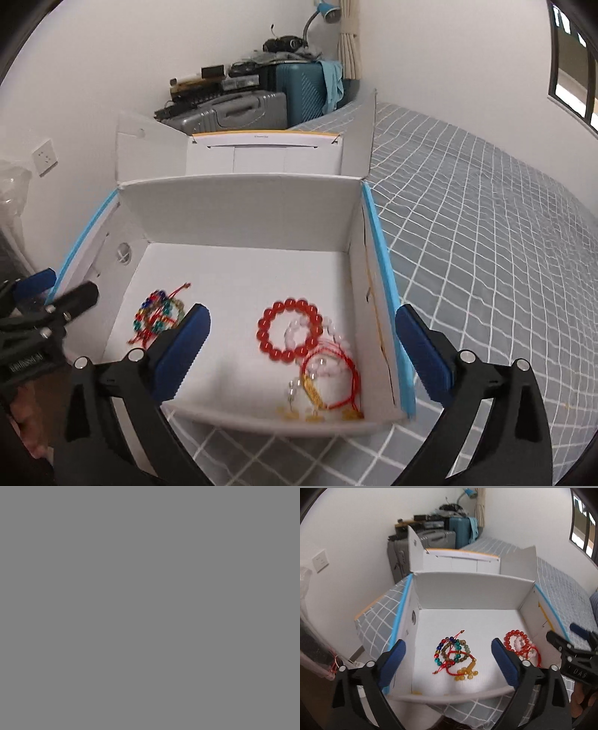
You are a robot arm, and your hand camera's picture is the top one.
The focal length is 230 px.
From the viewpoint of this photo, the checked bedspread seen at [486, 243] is 0.360 m away.
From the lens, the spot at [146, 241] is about 0.318 m away.
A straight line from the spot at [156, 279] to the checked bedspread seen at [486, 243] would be 0.589 m long.
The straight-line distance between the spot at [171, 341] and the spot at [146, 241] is 0.328 m.
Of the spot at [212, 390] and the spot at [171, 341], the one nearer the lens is the spot at [171, 341].
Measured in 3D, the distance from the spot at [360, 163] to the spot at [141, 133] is 0.348 m.
